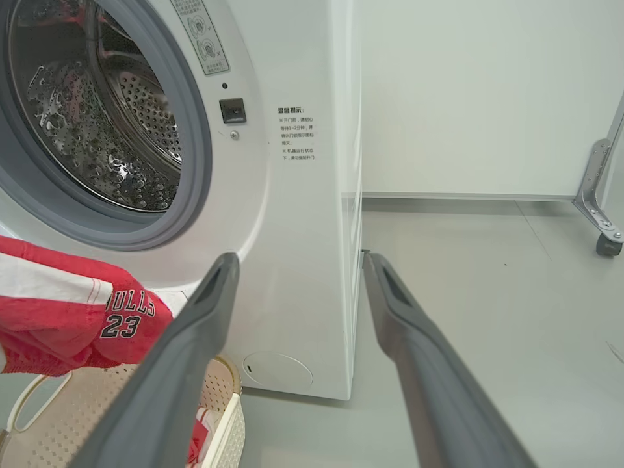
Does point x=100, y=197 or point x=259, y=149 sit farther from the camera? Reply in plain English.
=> Point x=100, y=197, it's more distant.
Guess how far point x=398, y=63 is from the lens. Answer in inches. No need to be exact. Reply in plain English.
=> Estimated at 26 in.
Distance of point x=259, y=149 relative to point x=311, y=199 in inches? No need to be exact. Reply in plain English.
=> Approximately 2 in.
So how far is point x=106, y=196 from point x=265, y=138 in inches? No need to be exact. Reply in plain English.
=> My estimate is 11 in.
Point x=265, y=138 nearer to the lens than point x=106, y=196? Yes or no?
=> Yes.
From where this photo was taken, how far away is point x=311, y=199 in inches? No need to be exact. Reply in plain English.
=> 10 in or so.
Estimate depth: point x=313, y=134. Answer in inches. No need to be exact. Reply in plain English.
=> Point x=313, y=134 sits about 9 in away.
